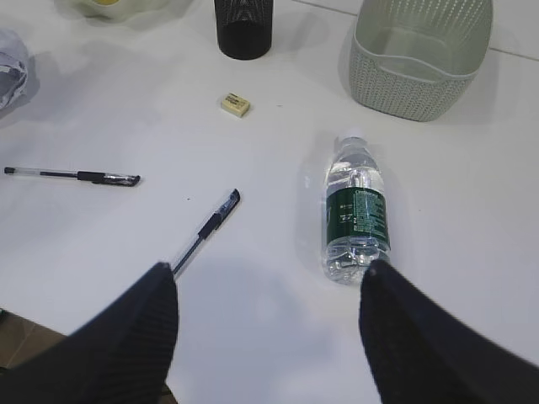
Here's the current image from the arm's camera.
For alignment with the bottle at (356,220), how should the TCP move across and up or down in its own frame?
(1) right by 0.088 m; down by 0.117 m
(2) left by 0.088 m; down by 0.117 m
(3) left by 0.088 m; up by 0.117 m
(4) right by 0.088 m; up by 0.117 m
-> 1
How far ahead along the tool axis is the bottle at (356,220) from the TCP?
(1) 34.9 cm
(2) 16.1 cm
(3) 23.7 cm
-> 3
